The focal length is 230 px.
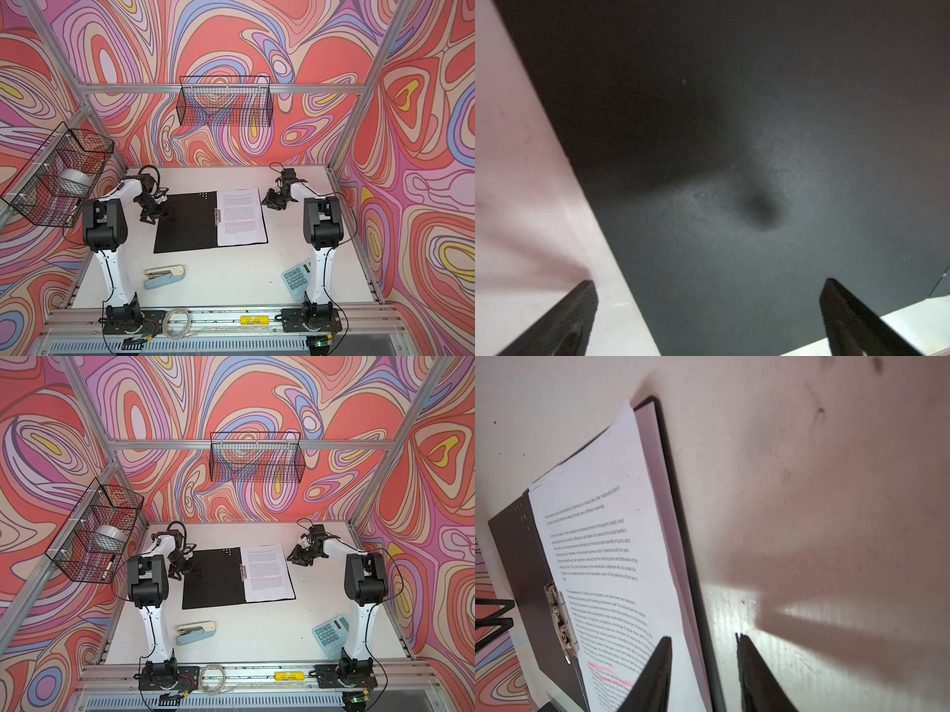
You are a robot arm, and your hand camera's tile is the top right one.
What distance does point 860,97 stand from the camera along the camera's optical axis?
0.280 feet

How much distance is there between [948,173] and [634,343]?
0.192 metres

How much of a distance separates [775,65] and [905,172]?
94mm

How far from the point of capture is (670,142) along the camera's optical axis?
0.074m

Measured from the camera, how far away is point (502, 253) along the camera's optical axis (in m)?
0.078

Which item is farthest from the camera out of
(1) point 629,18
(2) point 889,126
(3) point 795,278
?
(3) point 795,278

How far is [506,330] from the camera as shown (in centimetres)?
9.7

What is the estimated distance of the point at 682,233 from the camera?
96mm

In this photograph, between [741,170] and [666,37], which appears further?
[741,170]

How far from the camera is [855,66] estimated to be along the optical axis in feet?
0.256

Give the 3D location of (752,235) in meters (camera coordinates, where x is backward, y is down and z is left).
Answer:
(-0.110, 0.026, -0.019)

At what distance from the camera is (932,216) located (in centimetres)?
14.7

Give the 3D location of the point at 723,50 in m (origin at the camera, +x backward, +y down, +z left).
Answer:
(-0.064, -0.034, -0.003)

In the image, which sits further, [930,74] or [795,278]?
[795,278]

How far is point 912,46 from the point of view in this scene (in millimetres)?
81

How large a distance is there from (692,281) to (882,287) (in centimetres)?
15.8

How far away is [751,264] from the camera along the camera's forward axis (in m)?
0.121

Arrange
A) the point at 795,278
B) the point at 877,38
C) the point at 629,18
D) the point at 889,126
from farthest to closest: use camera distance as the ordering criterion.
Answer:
the point at 795,278 > the point at 889,126 > the point at 877,38 > the point at 629,18

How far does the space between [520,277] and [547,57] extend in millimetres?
78

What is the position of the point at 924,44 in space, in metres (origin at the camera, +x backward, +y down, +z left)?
(-0.081, -0.044, -0.075)

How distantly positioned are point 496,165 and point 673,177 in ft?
0.170

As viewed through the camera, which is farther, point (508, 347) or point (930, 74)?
point (930, 74)

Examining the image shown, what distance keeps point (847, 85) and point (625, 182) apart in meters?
0.084
